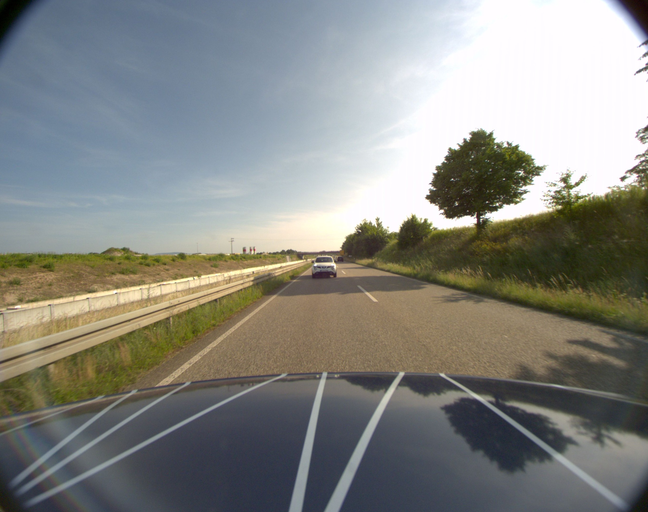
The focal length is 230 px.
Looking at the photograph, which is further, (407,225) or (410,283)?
(407,225)

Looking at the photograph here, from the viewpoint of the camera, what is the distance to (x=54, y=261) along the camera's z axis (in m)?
38.9

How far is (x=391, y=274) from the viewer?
19.2m

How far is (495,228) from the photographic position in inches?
696

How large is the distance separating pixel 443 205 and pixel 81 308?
92.3 feet

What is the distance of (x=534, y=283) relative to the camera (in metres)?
9.65

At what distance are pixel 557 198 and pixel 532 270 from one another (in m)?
4.04

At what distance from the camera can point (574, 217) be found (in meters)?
11.4

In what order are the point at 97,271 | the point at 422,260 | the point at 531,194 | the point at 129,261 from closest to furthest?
the point at 531,194
the point at 422,260
the point at 97,271
the point at 129,261

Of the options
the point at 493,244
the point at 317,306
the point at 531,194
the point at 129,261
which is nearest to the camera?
the point at 317,306

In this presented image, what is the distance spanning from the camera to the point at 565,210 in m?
11.5

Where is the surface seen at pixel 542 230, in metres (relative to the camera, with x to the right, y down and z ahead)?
(12.31, -1.60, 12.89)

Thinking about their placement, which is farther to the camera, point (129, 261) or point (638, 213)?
point (129, 261)

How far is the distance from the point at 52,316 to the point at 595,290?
27.4 m

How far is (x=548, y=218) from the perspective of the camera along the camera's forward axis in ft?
43.5

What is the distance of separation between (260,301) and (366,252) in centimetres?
4383

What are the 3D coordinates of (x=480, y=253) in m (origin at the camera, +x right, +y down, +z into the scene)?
(9.93, -0.34, 14.57)

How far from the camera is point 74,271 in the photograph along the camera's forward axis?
133 feet

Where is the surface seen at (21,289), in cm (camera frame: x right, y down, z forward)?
(-4097, 414, 3072)

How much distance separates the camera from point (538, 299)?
6717mm

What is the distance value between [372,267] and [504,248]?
16.0 m

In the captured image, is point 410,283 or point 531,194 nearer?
point 410,283

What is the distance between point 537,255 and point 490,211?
7.64 m
